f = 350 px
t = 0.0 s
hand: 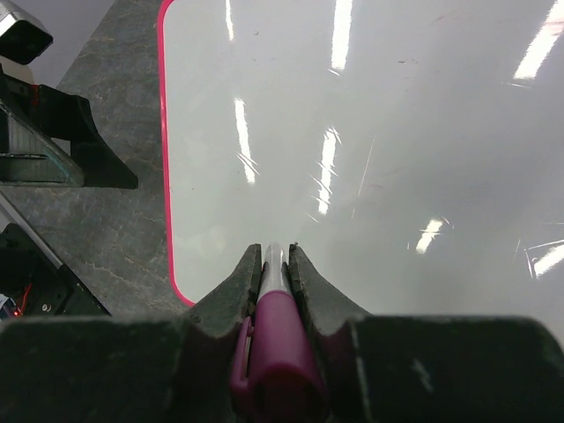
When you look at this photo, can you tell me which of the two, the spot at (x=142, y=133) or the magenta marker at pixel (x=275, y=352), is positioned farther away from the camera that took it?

The spot at (x=142, y=133), it's more distant.

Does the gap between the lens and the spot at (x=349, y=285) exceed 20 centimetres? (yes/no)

yes

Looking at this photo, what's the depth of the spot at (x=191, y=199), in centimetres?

It's about 31.9 centimetres away.

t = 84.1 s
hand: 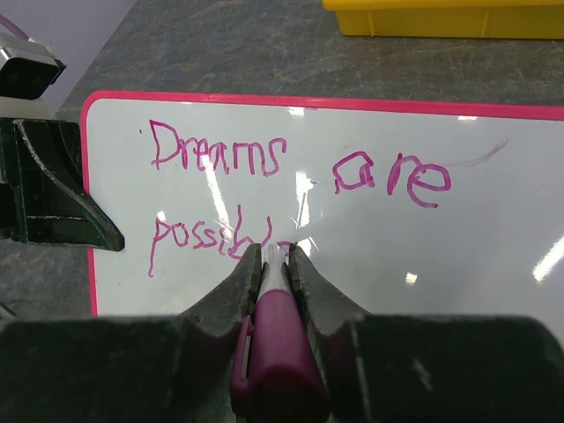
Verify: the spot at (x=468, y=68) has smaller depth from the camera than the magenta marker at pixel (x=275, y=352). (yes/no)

no

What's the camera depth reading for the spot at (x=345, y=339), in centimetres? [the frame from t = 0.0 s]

The depth is 4.2 centimetres.

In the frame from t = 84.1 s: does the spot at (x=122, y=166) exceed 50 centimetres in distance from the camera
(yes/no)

no

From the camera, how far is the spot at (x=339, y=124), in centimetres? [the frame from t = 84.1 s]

It's 18.6 centimetres away.

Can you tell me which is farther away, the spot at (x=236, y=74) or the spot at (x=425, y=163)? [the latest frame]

I'd go with the spot at (x=236, y=74).

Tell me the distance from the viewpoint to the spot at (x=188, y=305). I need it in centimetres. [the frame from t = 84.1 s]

Roughly 25.5 centimetres.

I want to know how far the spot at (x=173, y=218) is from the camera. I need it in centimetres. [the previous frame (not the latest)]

I'd estimate 33.1 centimetres.

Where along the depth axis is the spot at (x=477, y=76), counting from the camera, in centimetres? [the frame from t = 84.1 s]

The camera is 36.8 centimetres from the spot at (x=477, y=76).

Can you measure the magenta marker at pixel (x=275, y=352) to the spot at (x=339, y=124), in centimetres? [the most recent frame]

I'd say 14.1 centimetres.

